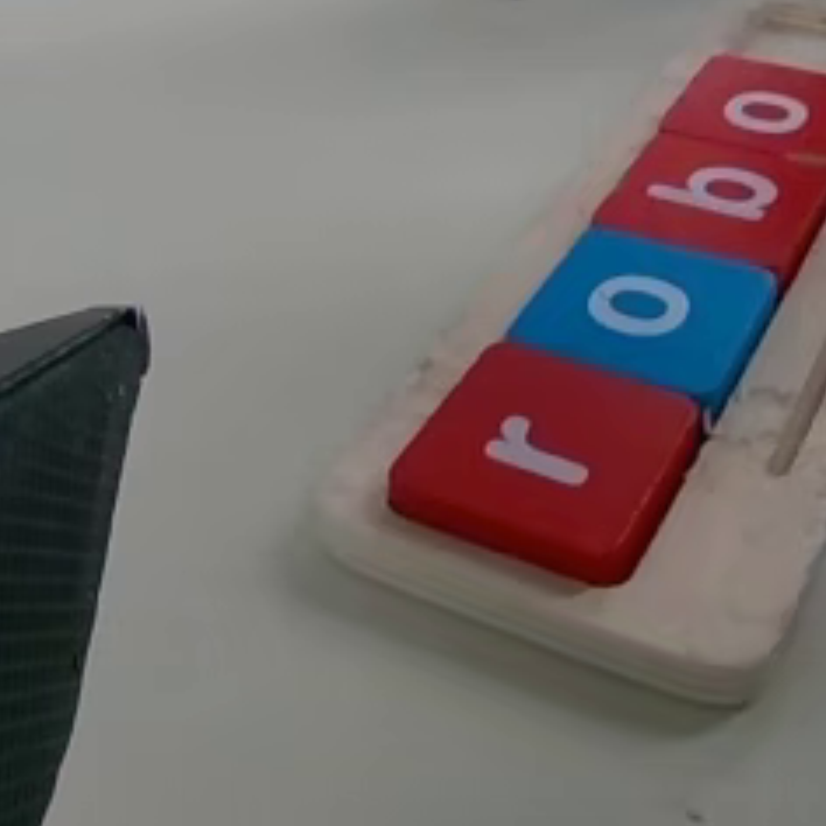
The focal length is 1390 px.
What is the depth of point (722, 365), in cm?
19.9
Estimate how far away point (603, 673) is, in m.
0.176
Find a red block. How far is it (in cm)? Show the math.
Location: (554, 463)
Opposite edges: (434, 416), (667, 503)
Span in the image = √((667 − 434)² + (503 − 416)²) = 249 px
True span ≈ 3.4 cm
Distance = focal length × true span / span in the image = 1390 × 3.4 / 249 = 19.0 cm
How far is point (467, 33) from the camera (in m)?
0.315
